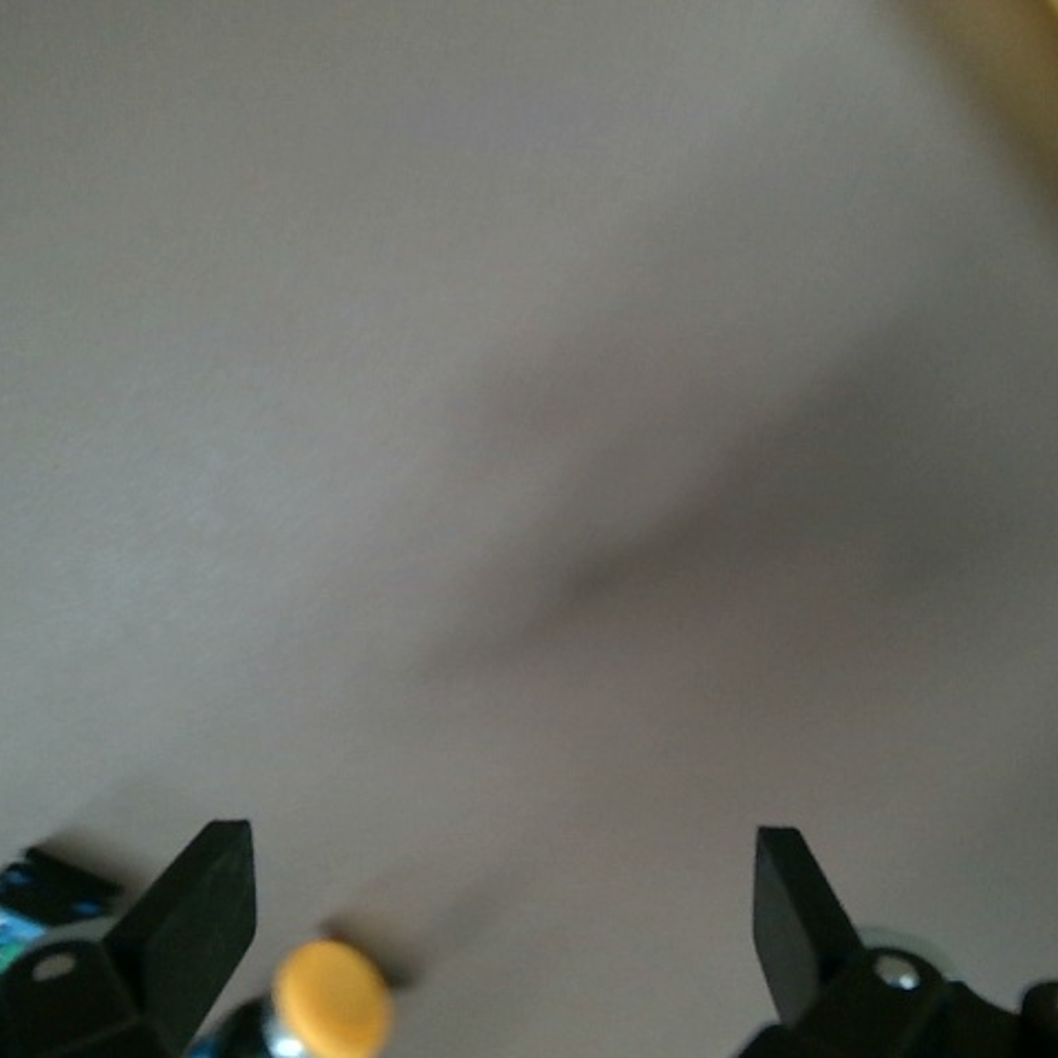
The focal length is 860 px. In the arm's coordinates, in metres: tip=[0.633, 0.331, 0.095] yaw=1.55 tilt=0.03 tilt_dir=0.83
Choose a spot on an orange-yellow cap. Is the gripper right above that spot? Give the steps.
Orange-yellow cap: at (333, 997)
Spot straight below the gripper: (523, 681)
Gap right in the image ≈ -0.059 m
Gap up in the image ≈ -0.093 m
Image right, in the arm's axes = (cos(yaw), sin(yaw)) = (cos(1.55), sin(1.55)) = (0.021, 1.000)
Image up, in the arm's axes = (-sin(yaw), cos(yaw)) = (-1.000, 0.021)
Move = gap right × image right + gap up × image up = -0.059 × (0.021, 1.000) + (-0.093) × (-1.000, 0.021) = (0.092, -0.061) m
Target = tip + move = (0.633, 0.331) + (0.092, -0.061) = (0.725, 0.270) m
Length of the move = √(0.092² + (-0.061)²) = 0.110 m
Lined up (within 0.02 m)? 0.110 ≥ 0.02, so no
